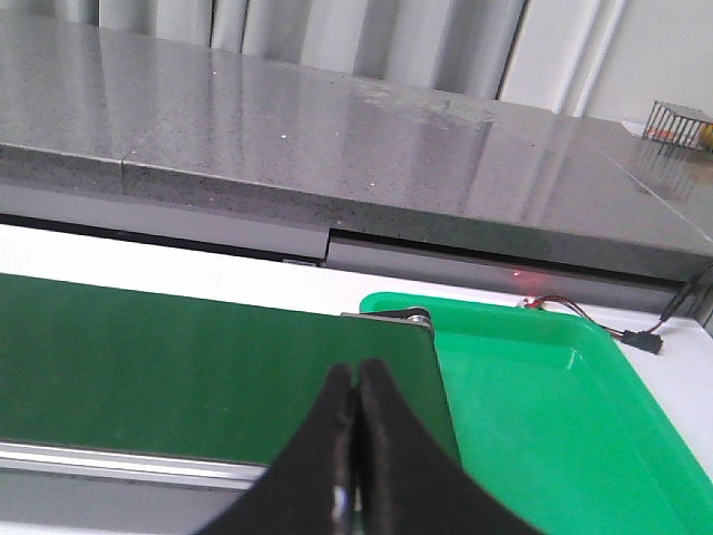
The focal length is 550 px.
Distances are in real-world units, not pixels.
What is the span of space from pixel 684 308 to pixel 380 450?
0.723 m

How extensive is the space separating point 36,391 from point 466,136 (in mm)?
717

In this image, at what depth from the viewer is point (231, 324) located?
408 mm

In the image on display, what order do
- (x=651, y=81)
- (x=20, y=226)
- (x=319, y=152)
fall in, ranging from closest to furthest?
(x=20, y=226) → (x=319, y=152) → (x=651, y=81)

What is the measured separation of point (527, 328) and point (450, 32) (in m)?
0.716

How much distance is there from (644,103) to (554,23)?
27.6cm

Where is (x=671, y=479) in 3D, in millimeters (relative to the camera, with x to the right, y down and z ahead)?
(247, 175, 429)

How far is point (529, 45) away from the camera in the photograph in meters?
1.104

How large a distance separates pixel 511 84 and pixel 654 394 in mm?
778

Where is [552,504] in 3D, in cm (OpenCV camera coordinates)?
(14.5, 18.2, 40.4)

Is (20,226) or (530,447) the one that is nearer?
(530,447)

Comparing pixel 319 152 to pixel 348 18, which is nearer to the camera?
pixel 319 152

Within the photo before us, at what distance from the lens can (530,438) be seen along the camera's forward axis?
1.505 feet

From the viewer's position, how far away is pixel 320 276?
0.617 metres

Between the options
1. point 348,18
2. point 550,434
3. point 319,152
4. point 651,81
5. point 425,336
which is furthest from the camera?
point 651,81

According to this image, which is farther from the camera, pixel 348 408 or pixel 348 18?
pixel 348 18

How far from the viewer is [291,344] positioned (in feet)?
1.320

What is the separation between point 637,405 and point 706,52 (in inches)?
37.82

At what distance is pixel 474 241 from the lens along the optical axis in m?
0.616

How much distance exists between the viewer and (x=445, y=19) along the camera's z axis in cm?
104.6

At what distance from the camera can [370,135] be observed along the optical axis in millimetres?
789

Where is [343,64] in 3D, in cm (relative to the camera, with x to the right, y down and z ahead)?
(-1.8, -37.5, 108.3)

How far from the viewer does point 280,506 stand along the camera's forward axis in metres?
0.065
